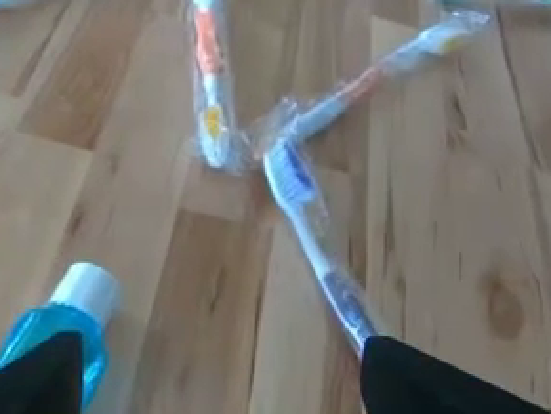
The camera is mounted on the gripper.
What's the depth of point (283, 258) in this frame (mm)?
Maybe 276 mm.

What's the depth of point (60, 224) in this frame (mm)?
Maybe 252 mm.

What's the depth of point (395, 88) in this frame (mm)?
Maybe 378 mm.

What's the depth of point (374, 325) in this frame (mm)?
Maybe 267 mm.

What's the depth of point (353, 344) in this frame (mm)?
Maybe 257 mm.

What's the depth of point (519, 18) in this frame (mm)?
Maybe 468 mm.

